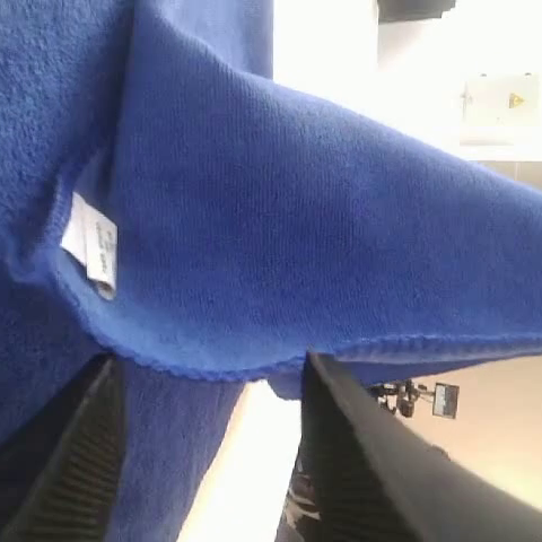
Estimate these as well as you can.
[INFO] the cloth at [288, 226] depth estimate: 15 cm
[INFO] the cloth at [288, 226] sideways distance from gripper: right 2 cm
[INFO] Tool tip up/down in camera frame to the cloth at [288, 226]: up
